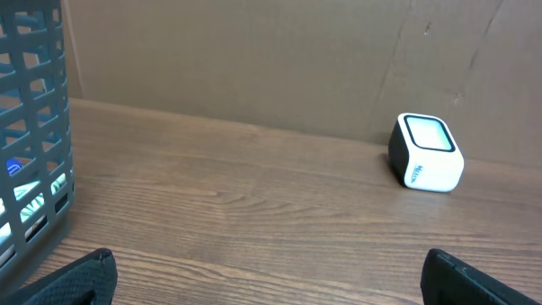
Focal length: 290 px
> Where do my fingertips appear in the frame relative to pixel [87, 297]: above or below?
above
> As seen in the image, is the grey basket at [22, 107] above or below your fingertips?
above
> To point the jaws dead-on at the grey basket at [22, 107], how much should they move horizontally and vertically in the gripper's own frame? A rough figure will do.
0.17m to the left, 0.02m up
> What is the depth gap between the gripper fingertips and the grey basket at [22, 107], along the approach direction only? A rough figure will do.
0.13m
